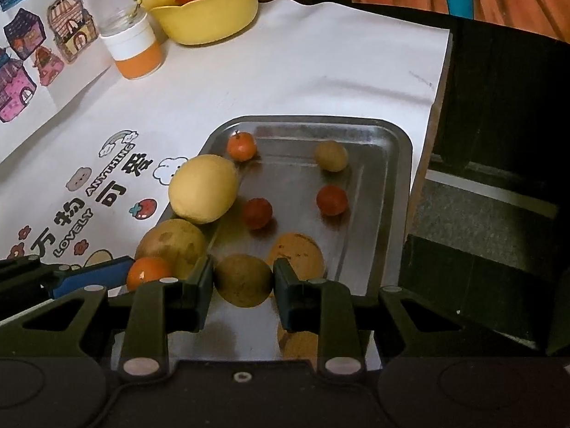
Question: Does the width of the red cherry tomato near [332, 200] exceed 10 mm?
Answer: Yes.

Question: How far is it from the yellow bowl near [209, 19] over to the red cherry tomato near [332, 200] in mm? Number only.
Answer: 365

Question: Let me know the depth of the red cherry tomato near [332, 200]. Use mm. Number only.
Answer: 260

